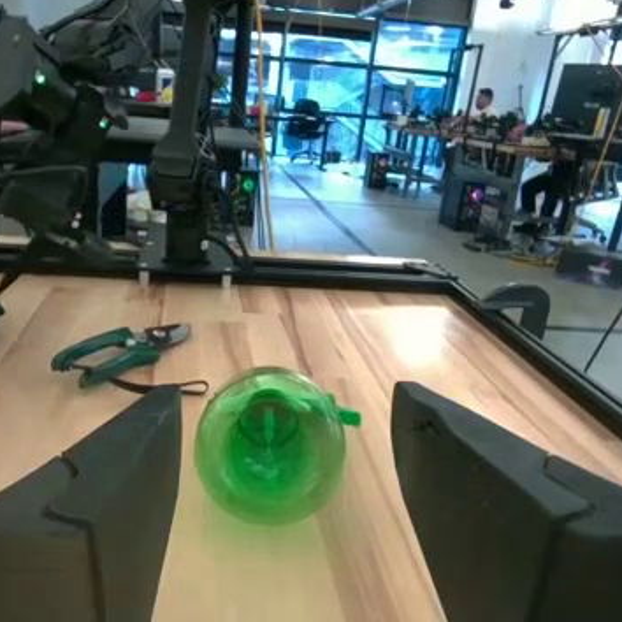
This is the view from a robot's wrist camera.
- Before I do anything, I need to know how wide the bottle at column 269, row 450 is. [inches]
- 3.4in
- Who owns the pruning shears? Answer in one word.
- Unknown
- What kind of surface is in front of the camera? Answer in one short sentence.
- It is a light wooden tabletop with a dark frame along its edge.
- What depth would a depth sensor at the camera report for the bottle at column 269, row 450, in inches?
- 13.9in
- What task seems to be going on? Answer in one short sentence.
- A gripper seems to be reaching for a round, see-through green object.
